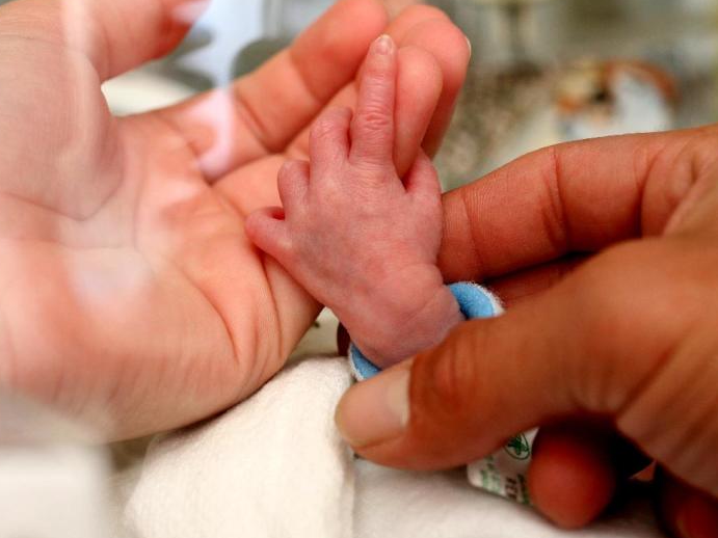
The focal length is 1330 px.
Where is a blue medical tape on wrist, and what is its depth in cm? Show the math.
Pixel: (468, 307)
Edges: (352, 368), (492, 292)
Apparent size = √((492 - 352)² + (368 - 292)²) = 159 px
Physical size ≈ 3.0 cm
Distance = focal length × physical size / apparent size = 1330 × 3.0 / 159 = 25.1 cm
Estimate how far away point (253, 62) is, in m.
0.30
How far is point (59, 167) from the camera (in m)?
0.25
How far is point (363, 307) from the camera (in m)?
0.25
